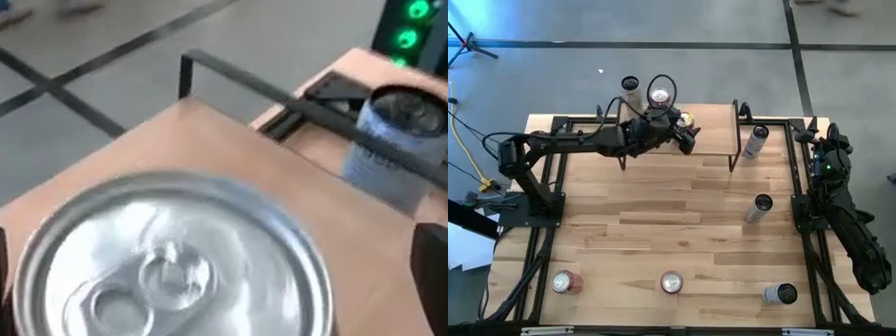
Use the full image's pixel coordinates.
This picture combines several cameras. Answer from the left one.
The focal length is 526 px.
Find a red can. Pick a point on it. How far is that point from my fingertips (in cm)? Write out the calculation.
Where the fingertips would meet: pixel (208, 254), depth ≈ 11.0 cm
Red can: pixel (173, 304), depth ≈ 9.1 cm
Forward = object depth − fingertip depth = 9.1 − 11.0 = -1.9 cm
Right of the fingertips ≈ -0.8 cm
Down from the fingertips ≈ 0.6 cm
Straight-line distance = √(forward² + right² + down²) = √((-1.9)² + (-0.8)² + 0.6²) = 2.1 cm
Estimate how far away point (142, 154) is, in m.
0.300
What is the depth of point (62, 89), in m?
2.111
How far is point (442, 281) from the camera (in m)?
0.095
